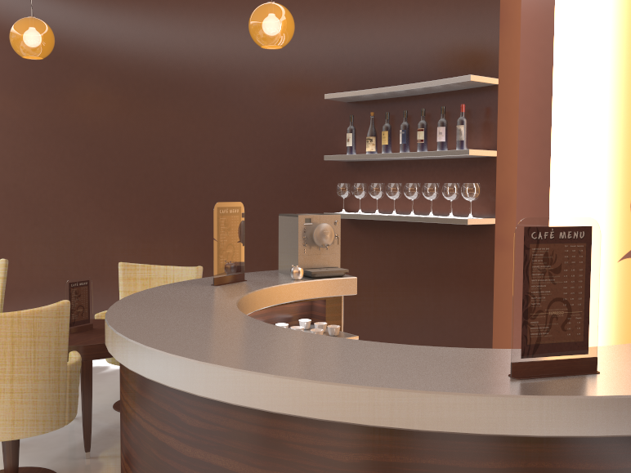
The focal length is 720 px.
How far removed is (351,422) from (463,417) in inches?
10.8

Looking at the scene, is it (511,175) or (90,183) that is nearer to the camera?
(511,175)

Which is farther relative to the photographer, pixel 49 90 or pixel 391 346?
pixel 49 90

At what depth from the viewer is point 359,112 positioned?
5.40 meters

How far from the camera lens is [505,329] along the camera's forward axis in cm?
464

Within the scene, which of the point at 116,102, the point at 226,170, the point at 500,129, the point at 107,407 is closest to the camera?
the point at 500,129

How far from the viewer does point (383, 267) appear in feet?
17.4

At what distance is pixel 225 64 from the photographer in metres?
6.15

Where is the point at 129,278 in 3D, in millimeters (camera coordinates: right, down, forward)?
(-1418, 324, 5571)

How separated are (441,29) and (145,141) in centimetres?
299

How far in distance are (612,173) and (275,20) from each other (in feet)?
7.78

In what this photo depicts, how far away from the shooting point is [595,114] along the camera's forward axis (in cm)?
477

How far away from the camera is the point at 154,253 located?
260 inches

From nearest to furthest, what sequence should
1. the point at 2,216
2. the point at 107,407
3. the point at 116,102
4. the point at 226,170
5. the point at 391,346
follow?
the point at 391,346 < the point at 107,407 < the point at 226,170 < the point at 116,102 < the point at 2,216

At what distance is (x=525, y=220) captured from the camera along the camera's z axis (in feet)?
6.04

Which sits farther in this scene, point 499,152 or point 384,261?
point 384,261

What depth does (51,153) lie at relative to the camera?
6.96m

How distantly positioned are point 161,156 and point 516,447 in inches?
207

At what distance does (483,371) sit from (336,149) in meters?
3.79

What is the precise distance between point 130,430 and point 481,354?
1236 millimetres

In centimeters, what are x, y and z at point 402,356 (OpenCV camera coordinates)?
(25, 35, 209)

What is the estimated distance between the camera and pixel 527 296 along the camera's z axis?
6.09ft

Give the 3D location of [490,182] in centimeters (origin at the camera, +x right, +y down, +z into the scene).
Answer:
(110, -34, 455)
